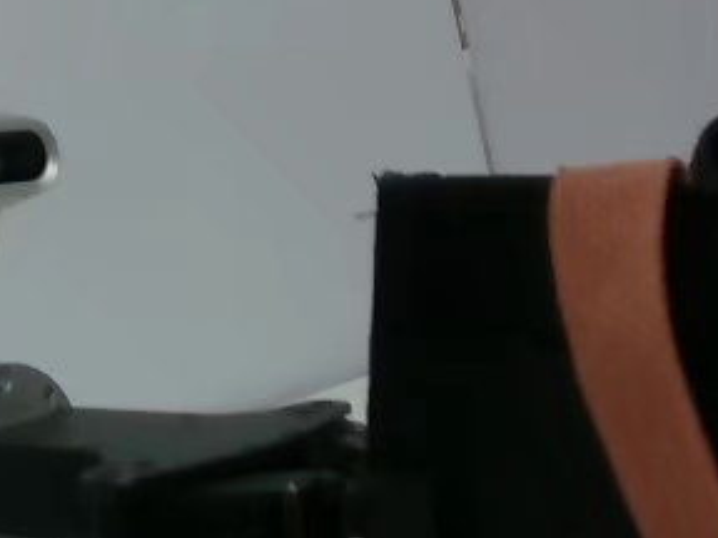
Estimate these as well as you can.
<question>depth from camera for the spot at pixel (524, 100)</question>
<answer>898 mm</answer>
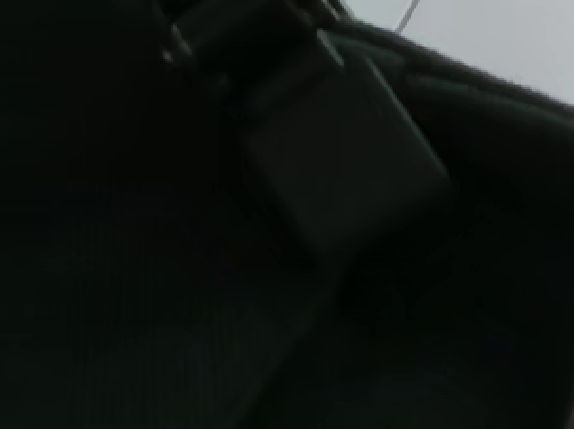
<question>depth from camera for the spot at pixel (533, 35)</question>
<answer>551 mm</answer>
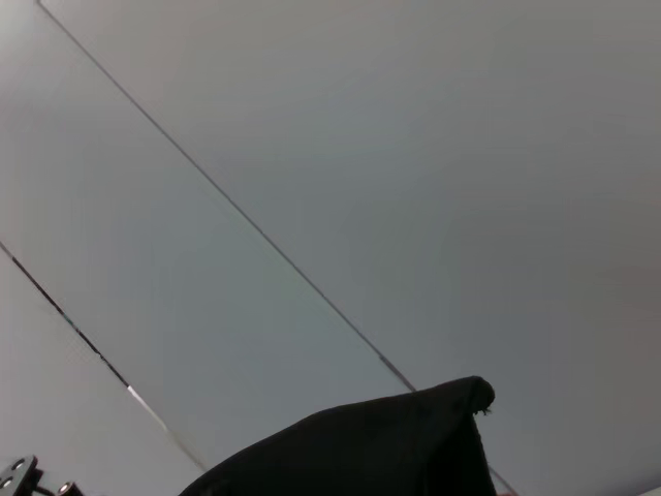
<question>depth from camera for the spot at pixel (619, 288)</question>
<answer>456 mm</answer>
